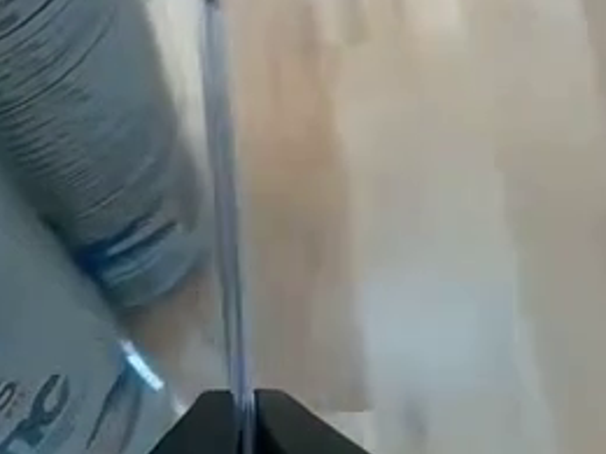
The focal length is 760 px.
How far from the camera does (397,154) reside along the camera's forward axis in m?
0.218

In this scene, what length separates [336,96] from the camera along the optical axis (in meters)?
0.226

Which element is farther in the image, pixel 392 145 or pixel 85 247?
pixel 392 145

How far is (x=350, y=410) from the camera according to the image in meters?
0.192

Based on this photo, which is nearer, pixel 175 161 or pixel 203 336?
pixel 175 161

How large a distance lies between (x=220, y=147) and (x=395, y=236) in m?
0.056

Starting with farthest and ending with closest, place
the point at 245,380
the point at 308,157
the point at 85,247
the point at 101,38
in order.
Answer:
the point at 308,157 > the point at 245,380 > the point at 85,247 > the point at 101,38

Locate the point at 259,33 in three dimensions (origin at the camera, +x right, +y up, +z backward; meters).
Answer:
(-0.014, 0.058, -0.235)

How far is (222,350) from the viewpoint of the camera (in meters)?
0.204

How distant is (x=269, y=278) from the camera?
0.676ft

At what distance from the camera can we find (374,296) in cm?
20.3

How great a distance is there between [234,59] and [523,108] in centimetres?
8.3

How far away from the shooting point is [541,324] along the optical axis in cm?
19.9

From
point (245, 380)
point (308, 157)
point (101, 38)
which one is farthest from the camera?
point (308, 157)

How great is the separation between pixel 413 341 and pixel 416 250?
0.025 metres

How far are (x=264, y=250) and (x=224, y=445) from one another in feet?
0.417

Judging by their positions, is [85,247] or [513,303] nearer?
[85,247]

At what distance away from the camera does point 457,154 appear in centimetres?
21.8

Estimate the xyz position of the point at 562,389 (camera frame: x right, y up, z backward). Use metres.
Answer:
(0.063, -0.040, -0.193)

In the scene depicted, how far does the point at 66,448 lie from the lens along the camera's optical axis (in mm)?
152

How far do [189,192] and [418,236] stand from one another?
6.2 cm

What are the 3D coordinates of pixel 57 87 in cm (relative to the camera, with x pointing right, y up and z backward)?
(-4.5, 2.6, -13.5)

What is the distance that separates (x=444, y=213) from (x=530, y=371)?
0.047m
